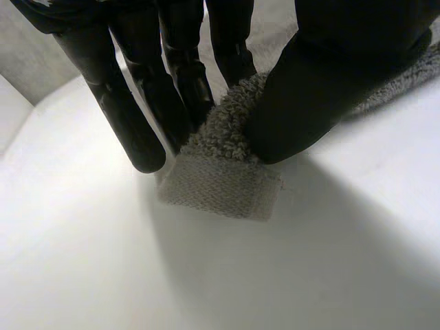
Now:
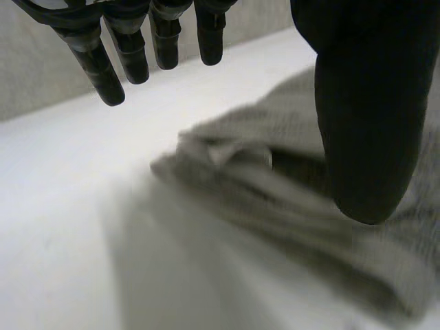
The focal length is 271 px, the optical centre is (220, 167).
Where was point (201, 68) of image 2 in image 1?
out of view
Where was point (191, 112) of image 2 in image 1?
out of view
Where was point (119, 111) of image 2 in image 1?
out of view
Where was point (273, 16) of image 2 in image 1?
out of view
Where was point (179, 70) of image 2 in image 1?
out of view
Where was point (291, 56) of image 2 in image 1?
out of view
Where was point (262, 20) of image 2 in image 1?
out of view
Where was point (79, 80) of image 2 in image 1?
out of view
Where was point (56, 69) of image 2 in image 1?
out of view
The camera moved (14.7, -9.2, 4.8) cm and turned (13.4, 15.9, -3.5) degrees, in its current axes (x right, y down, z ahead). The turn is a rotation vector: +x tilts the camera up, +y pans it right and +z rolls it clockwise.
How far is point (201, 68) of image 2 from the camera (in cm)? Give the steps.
Match in image 1: out of view, so can't triangulate
Depth ≈ 64.3 cm
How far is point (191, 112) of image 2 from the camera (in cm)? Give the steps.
Match in image 1: out of view, so can't triangulate
Depth ≈ 49.4 cm
